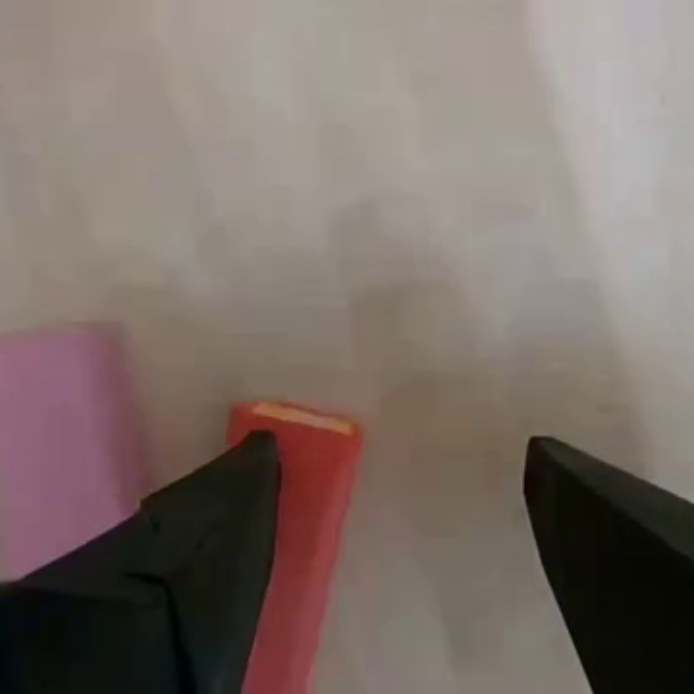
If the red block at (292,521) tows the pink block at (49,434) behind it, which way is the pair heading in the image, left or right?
right
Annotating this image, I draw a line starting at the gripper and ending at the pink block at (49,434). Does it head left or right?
left
